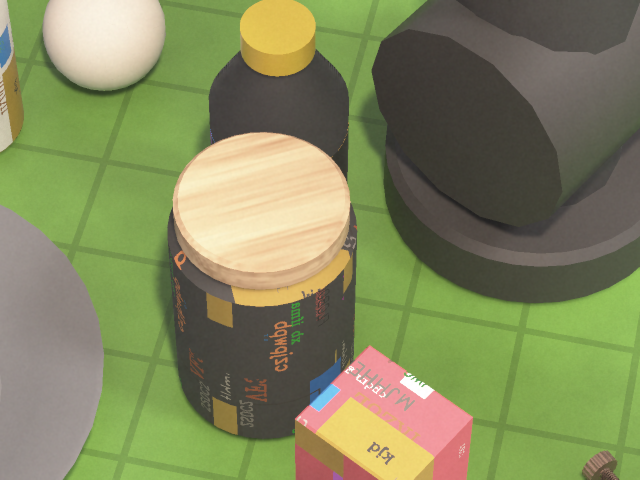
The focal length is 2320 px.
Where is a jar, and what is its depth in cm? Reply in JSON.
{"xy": [261, 280], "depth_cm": 88.2}
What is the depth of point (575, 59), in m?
0.925
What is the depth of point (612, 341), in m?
1.004
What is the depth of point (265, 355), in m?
0.918
